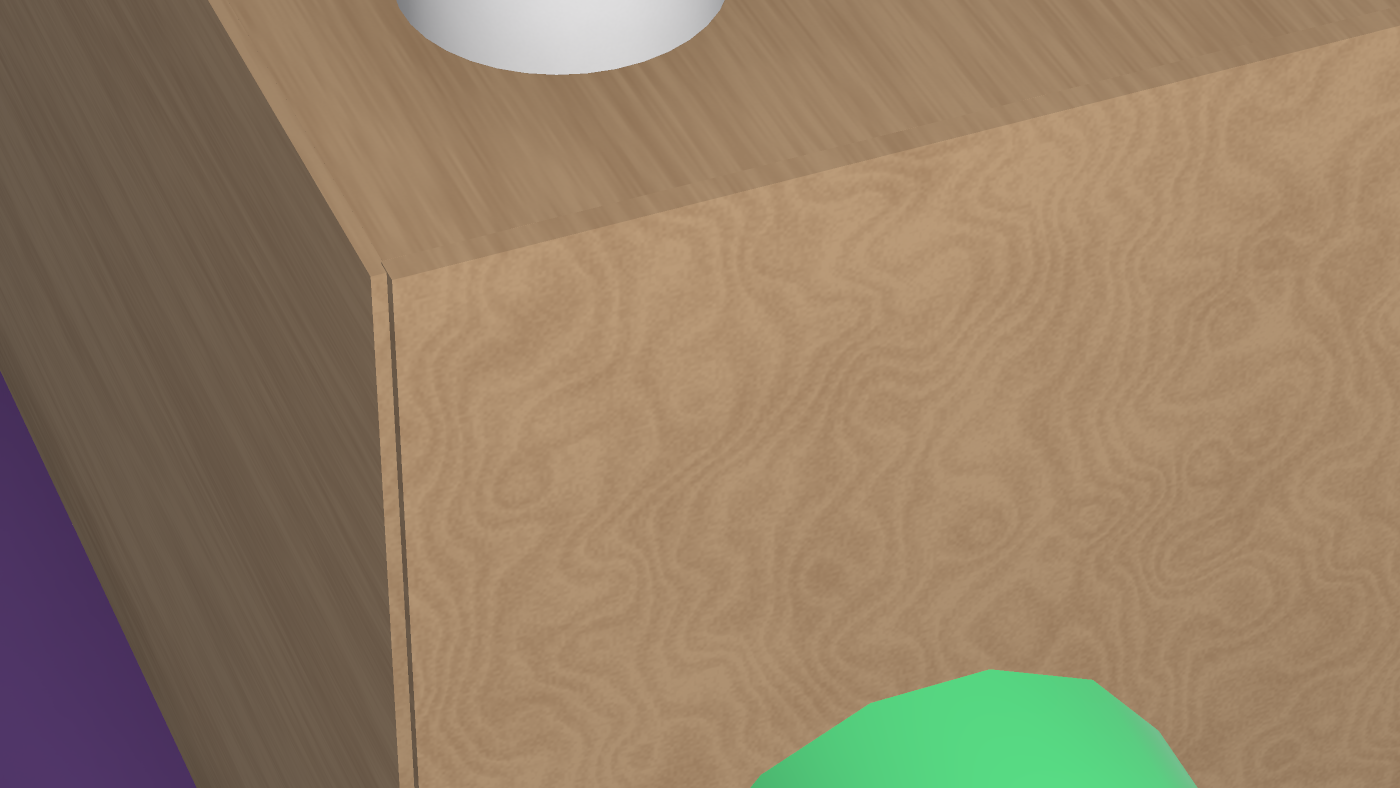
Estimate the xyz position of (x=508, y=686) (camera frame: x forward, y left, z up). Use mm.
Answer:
(991, 43, -66)

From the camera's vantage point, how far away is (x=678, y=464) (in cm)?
97.0

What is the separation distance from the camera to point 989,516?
1.02 m

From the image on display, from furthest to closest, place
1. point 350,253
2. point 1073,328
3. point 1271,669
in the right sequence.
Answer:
point 1271,669 > point 1073,328 > point 350,253

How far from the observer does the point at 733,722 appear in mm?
1028

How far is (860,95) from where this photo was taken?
3.138 ft

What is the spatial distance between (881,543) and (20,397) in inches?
17.18

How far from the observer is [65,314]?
1254mm

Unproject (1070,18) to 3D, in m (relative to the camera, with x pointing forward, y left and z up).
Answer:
(0.979, -0.082, 0.084)

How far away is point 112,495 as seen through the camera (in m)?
1.26

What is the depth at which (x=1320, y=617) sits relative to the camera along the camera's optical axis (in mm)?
1090

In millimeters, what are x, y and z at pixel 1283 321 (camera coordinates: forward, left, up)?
(1020, -135, 17)

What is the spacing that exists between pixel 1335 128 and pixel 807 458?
140 mm

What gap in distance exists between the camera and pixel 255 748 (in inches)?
45.29

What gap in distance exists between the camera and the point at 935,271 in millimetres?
965

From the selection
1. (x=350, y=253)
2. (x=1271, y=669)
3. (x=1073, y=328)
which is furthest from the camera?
(x=1271, y=669)

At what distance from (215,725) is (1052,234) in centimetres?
33.0

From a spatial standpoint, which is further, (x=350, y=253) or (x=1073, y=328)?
(x=1073, y=328)

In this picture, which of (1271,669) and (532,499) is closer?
(532,499)

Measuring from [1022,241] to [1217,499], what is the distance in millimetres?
110

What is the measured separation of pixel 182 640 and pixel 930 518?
0.920 feet

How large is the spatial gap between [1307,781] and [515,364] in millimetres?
295
